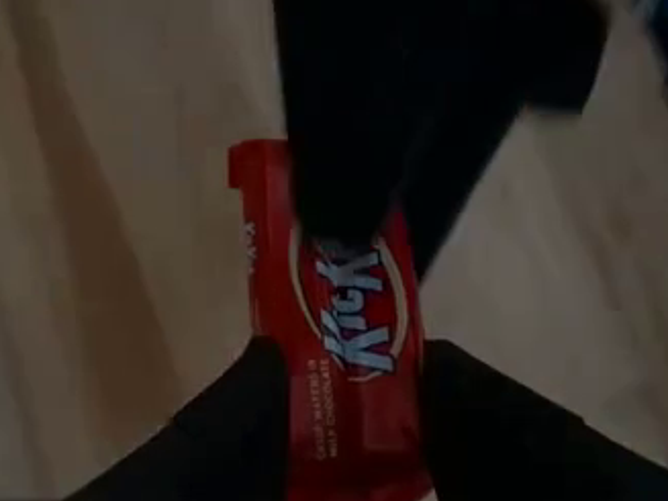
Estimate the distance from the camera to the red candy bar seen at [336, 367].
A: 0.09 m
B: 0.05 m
A
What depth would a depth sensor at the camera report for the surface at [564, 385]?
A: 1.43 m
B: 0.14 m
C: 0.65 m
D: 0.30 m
D
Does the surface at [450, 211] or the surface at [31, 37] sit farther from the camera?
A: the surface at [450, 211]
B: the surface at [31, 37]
B
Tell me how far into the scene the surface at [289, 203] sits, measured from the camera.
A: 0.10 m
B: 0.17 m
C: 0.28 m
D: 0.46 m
A
